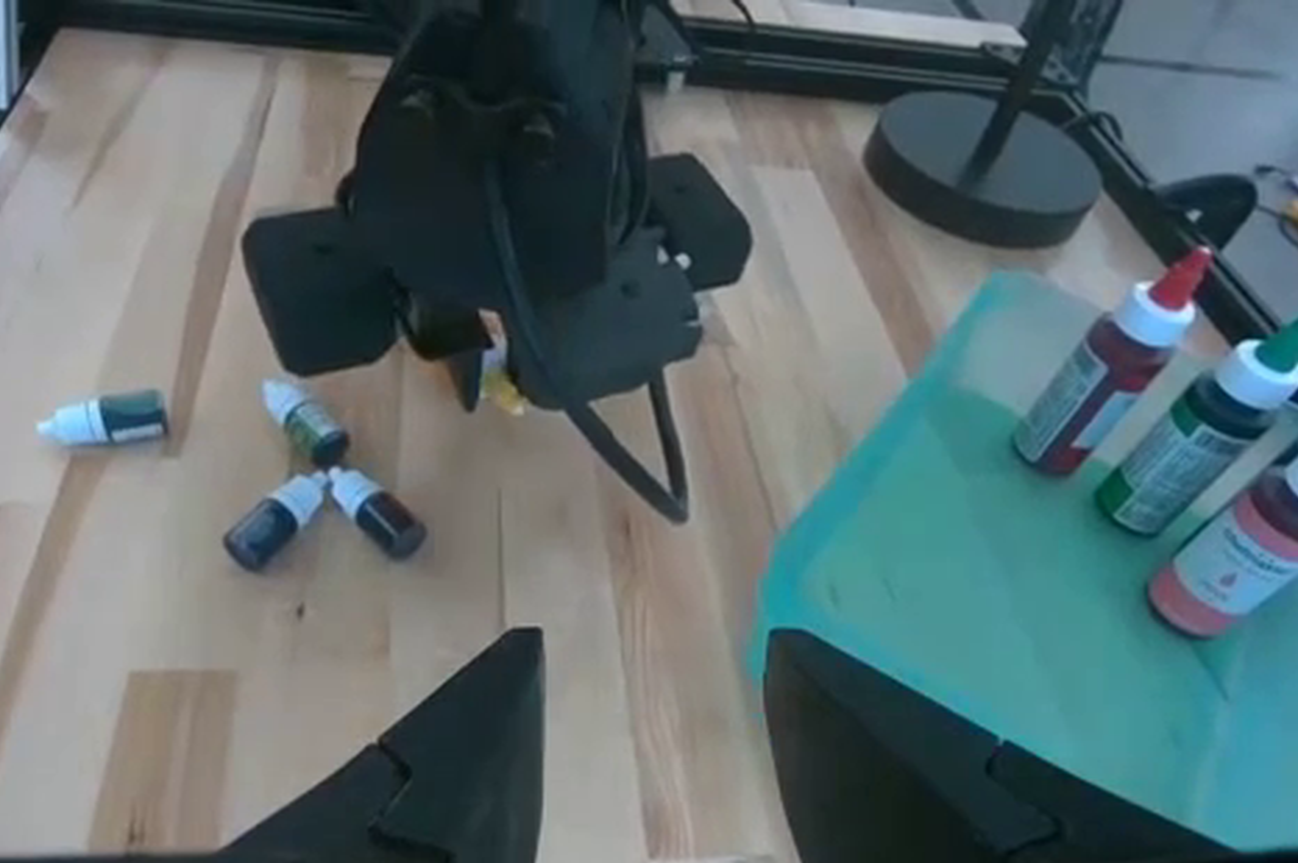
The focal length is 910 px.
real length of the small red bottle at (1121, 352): 11.8 cm
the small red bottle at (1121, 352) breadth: 3.3 cm
